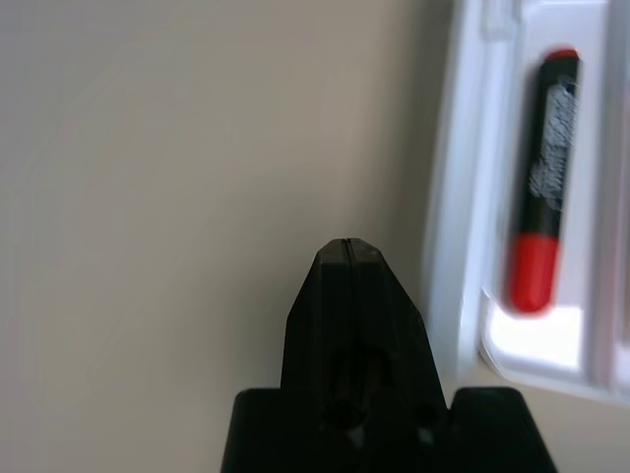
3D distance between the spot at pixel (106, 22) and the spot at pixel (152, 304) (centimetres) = 18.9
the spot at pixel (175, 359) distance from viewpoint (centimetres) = 18.2
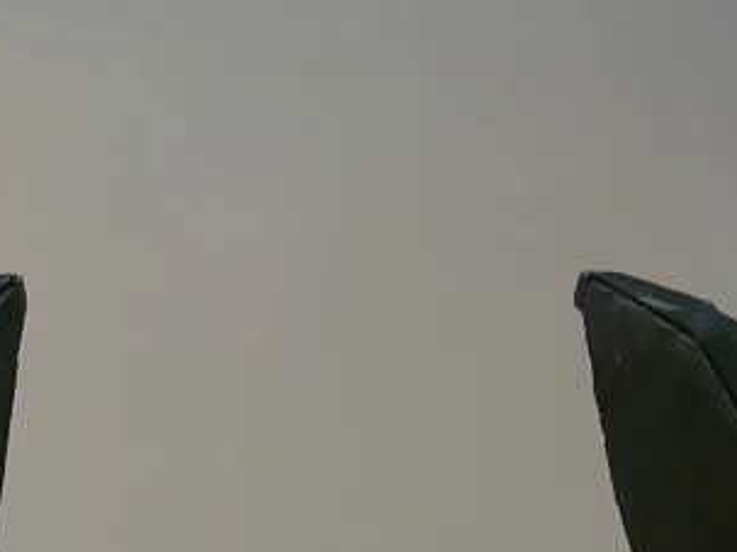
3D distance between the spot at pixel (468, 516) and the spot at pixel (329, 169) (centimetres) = 16.6
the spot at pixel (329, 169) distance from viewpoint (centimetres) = 37.3
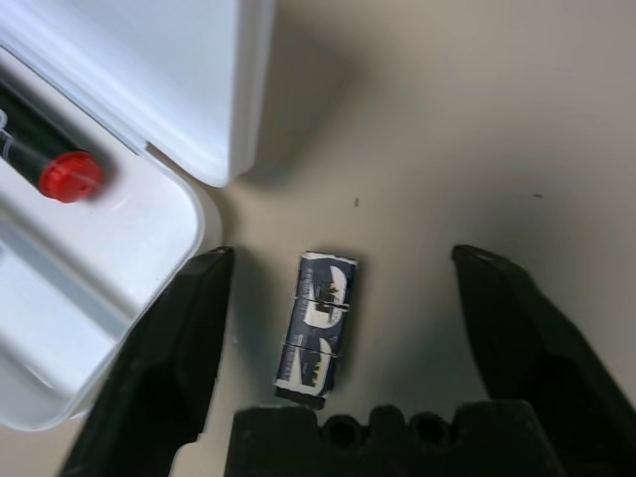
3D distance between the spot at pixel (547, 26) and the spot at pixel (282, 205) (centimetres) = 9.8
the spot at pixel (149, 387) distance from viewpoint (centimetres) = 7.3
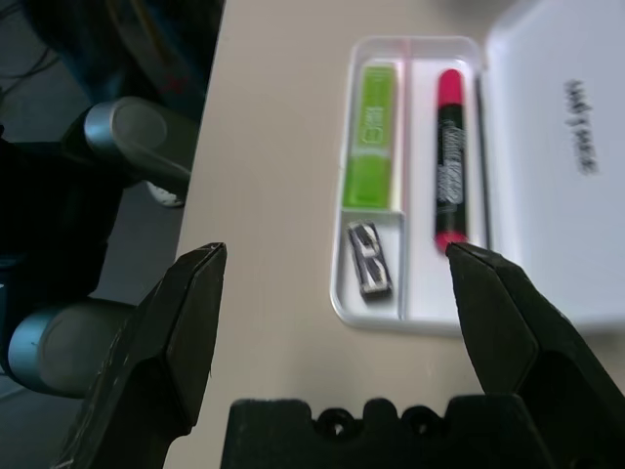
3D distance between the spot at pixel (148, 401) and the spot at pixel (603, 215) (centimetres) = 17.9
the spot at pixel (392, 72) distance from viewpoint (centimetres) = 25.7
